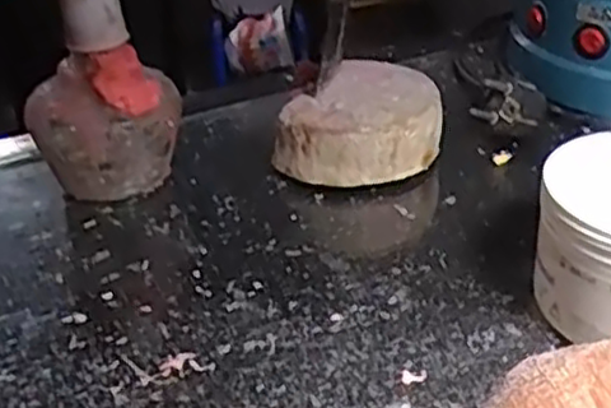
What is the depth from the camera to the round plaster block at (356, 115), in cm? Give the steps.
Edge pixels: (277, 123), (443, 123)
True size parallel to the image plane ≈ 9.2 cm
Size in the image = 443 - 277 = 166 px
Focal length ≈ 880 px
Depth = focal length * true size / size in the image = 880 * 9.2 / 166 = 48.8 cm
